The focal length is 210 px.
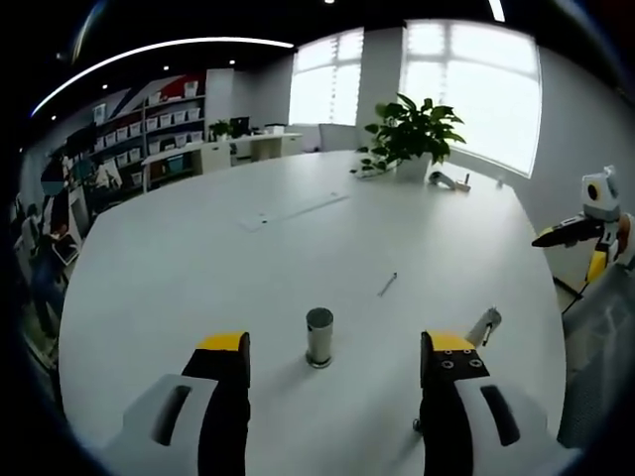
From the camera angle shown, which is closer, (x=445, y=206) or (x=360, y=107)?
(x=445, y=206)

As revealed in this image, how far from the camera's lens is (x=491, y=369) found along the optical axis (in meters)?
0.149

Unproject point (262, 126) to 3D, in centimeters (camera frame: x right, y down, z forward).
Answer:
(-173.5, -291.1, 448.7)

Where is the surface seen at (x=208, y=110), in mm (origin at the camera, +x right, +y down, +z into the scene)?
(-2883, -3103, 3590)

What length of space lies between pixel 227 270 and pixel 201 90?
542.2 cm

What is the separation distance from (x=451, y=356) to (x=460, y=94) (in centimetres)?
271.4

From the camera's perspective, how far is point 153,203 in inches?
18.41

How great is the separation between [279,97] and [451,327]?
16.573 ft

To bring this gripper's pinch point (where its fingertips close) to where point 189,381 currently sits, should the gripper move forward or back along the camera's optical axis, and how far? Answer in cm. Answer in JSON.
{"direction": "back", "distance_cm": 6.2}

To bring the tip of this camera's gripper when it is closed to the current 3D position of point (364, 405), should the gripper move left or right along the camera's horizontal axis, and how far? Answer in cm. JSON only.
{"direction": "right", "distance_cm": 2.4}

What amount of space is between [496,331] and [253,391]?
285 mm

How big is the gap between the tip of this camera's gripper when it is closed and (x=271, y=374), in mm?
91

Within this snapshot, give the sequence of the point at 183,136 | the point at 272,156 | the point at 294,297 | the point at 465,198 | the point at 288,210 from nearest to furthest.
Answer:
the point at 294,297
the point at 288,210
the point at 465,198
the point at 272,156
the point at 183,136

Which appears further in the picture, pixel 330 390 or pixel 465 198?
pixel 465 198

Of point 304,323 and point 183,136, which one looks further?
point 183,136

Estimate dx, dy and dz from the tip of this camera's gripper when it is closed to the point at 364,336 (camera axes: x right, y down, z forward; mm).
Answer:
(30, 37, 84)

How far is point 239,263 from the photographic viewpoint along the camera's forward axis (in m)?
0.284

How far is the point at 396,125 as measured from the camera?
0.747 m

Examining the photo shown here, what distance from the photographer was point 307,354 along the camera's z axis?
7.01 inches

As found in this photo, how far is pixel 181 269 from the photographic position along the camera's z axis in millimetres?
256

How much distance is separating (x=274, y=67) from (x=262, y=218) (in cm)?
526.2

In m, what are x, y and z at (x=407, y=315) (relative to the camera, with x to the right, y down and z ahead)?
(0.088, 0.085, 0.224)

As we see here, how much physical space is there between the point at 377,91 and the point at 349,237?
283.3 cm

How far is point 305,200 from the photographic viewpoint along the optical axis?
1.627 feet

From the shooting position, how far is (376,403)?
13.8 centimetres

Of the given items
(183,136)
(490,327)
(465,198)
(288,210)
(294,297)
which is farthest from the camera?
(183,136)

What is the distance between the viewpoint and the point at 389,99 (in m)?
2.198
